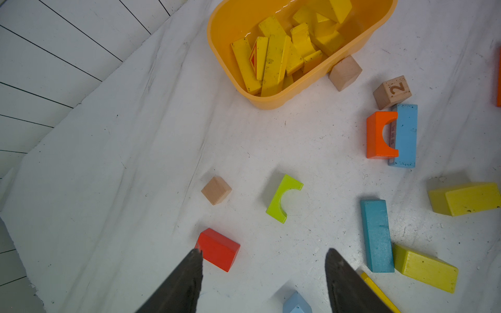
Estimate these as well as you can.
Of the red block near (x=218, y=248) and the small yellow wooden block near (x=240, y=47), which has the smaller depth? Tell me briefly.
the red block
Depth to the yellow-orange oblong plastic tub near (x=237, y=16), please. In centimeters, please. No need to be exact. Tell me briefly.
Depth: 28 cm.
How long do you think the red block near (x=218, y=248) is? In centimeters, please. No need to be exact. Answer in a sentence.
It's about 6 cm long.
